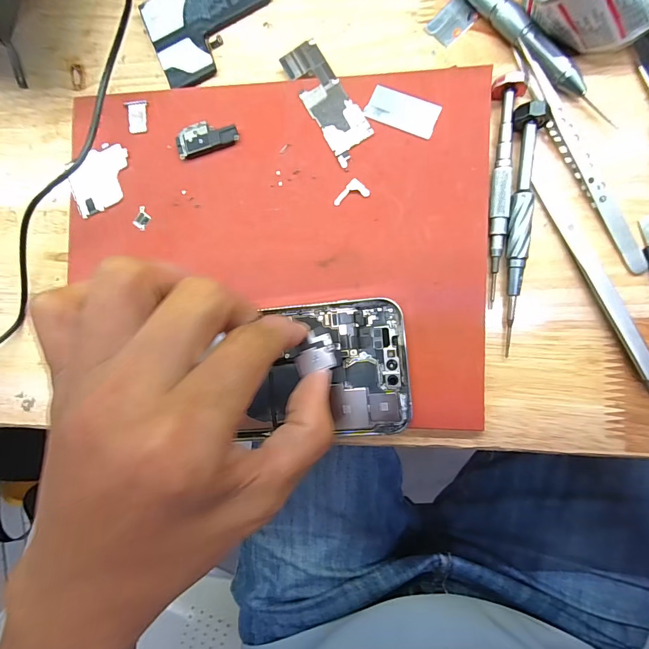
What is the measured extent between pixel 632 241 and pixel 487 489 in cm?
29.9

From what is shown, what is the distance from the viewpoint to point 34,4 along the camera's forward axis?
0.24 metres

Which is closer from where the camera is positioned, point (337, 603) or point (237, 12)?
point (237, 12)

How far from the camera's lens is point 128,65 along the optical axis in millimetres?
232

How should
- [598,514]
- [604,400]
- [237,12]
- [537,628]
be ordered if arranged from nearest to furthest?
[604,400] → [237,12] → [537,628] → [598,514]

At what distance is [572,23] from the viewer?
17.5cm

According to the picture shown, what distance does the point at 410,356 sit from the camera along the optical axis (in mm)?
201

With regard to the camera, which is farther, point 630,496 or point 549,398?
point 630,496

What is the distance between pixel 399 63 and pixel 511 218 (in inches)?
4.27

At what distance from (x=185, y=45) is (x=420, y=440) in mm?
272

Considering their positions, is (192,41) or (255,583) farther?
(255,583)

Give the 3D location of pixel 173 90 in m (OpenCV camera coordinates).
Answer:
(-0.091, -0.141, 0.222)

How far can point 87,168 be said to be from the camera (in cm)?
22.6

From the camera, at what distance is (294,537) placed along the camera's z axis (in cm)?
33.2

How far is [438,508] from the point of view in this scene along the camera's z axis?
1.417 feet

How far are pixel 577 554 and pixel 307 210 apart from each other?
0.40 meters

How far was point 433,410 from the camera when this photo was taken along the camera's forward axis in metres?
0.20

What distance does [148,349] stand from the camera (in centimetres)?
11.6

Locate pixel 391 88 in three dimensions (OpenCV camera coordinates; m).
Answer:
(0.037, -0.131, 0.204)

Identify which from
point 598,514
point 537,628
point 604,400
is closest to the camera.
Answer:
point 604,400

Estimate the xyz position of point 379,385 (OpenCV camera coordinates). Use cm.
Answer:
(2.9, 3.2, 19.5)

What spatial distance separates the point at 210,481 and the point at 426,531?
0.40 meters

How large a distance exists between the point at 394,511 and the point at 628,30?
40.0 centimetres
